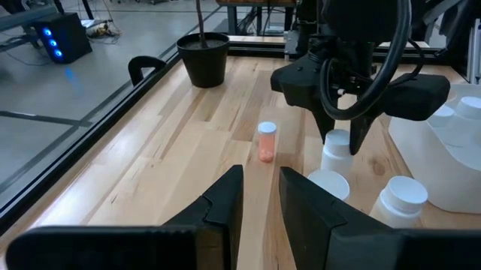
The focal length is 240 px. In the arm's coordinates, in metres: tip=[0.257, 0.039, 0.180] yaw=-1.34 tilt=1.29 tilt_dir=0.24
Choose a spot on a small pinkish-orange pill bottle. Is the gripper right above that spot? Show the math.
Small pinkish-orange pill bottle: at (266, 128)
Spot straight below the gripper: below the picture
Gap right in the picture ≈ 0.018 m
Gap up in the picture ≈ 0.211 m
Picture right, in the arm's axes = (cos(yaw), sin(yaw)) = (cos(-1.34), sin(-1.34)) = (0.229, -0.973)
Picture up, in the arm's axes = (-sin(yaw), cos(yaw)) = (0.973, 0.229)
Move = gap right × picture right + gap up × picture up = 0.018 × (0.229, -0.973) + 0.211 × (0.973, 0.229) = (0.209, 0.031) m
New position = tip + move = (0.257, 0.039) + (0.209, 0.031) = (0.466, 0.070) m
Length of the move = √(0.209² + 0.031²) = 0.211 m
Lined up (within 0.02 m)? 0.211 ≥ 0.02, so no
